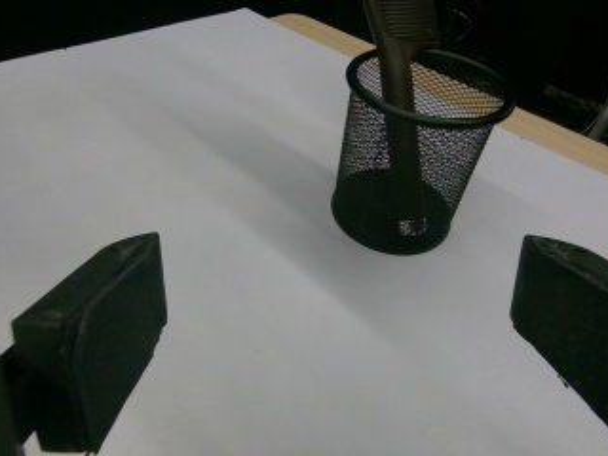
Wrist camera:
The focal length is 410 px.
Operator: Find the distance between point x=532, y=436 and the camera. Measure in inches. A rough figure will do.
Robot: 7 in
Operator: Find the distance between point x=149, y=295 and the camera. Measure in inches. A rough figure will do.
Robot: 3 in
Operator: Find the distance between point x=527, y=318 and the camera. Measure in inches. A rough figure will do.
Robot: 4 in
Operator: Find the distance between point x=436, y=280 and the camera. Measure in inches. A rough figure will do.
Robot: 10 in
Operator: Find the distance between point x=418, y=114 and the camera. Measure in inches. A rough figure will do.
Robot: 8 in
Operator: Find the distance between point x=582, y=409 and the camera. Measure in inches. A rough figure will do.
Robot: 8 in
